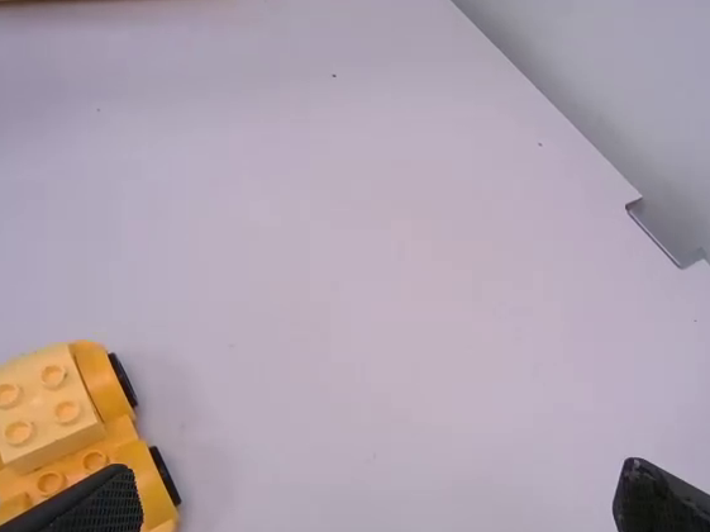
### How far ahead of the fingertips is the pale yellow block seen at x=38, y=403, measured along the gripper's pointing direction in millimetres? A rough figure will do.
78

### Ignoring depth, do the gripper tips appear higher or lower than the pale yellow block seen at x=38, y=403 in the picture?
lower

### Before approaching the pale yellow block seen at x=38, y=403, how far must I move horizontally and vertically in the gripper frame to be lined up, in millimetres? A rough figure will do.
left 125, down 39

